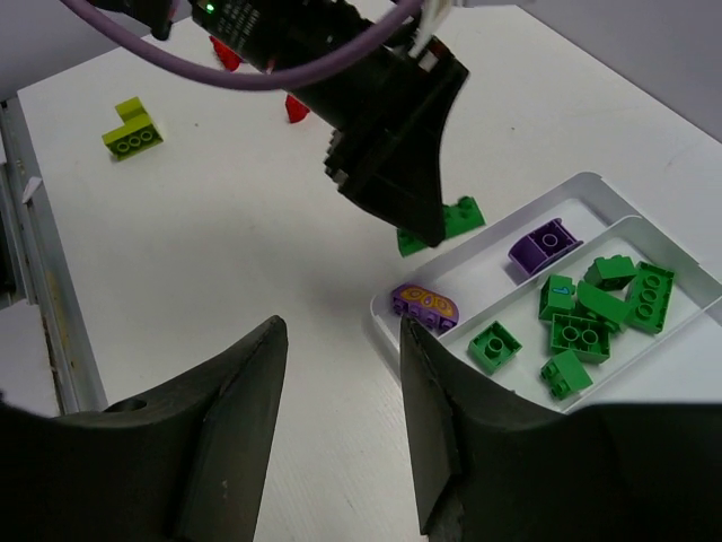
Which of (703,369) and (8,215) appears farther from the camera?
(8,215)

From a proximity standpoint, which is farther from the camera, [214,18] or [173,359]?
[173,359]

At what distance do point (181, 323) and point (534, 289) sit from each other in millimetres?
354

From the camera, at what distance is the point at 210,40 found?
0.646 m

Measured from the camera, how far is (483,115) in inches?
21.56

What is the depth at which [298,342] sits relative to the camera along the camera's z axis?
1.408 ft

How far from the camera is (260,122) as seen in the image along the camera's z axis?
0.582 metres

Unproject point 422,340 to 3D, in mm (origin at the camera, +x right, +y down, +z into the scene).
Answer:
(16, 17, 119)

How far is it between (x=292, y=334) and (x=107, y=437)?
394 mm

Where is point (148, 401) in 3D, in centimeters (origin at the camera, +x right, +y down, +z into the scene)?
(-3.8, 2.2, 7.8)

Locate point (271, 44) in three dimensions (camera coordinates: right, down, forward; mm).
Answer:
(-49, -126, 238)

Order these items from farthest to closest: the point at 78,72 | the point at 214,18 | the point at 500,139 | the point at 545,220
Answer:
the point at 78,72, the point at 500,139, the point at 545,220, the point at 214,18

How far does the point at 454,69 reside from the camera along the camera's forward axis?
0.236 m

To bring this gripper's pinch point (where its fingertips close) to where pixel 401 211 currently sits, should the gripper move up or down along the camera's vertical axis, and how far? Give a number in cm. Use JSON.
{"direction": "up", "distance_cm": 6.0}

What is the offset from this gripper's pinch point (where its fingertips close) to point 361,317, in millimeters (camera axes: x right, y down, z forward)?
(6, 23, 286)

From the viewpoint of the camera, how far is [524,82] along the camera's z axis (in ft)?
1.864

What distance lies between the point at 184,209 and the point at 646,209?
1.690 ft

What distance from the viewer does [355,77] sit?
24.5 centimetres

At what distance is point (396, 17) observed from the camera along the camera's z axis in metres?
0.205

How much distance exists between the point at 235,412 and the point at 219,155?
1.738 ft

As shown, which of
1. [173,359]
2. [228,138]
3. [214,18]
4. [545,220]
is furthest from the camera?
[228,138]

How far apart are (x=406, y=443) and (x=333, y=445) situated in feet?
0.207

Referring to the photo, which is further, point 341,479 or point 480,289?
point 480,289

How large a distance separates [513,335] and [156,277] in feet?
1.237

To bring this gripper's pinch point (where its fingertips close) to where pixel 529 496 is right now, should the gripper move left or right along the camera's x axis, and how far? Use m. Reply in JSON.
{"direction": "right", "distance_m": 0.024}

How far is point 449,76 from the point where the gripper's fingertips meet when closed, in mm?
162

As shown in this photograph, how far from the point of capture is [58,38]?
2.238ft
